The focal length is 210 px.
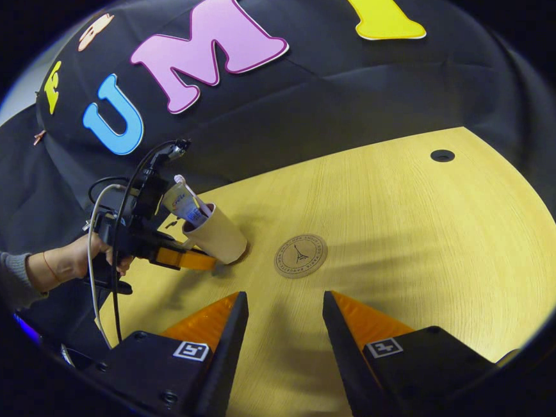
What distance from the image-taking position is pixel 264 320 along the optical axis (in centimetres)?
24.0

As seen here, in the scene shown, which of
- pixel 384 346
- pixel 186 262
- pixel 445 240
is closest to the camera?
pixel 384 346

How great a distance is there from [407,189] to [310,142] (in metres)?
0.298

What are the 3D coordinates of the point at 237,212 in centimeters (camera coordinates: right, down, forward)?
(-10.4, 1.2, 53.1)

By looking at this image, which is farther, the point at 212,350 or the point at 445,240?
the point at 445,240

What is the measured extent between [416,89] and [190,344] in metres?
0.558

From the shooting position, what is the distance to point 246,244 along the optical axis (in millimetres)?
381

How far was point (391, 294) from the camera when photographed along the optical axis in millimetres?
188

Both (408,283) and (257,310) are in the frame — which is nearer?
(408,283)

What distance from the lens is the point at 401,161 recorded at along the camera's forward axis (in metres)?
0.359

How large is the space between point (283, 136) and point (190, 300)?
485mm

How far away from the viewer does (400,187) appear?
0.311 meters

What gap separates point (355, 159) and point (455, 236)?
31.9cm

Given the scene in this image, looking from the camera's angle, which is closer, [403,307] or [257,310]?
[403,307]

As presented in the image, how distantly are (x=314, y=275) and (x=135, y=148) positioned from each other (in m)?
0.763

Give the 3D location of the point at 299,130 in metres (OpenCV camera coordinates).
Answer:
(0.054, -0.222, 0.485)

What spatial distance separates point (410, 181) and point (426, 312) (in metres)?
0.252

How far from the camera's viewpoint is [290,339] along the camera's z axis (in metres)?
0.201

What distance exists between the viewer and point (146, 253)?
0.244 metres

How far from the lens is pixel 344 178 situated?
418 millimetres

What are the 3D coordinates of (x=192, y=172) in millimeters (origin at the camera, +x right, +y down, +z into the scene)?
(-312, -147, 695)

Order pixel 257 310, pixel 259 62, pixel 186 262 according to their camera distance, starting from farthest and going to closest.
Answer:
pixel 259 62 > pixel 186 262 > pixel 257 310

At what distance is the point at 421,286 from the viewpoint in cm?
17.4
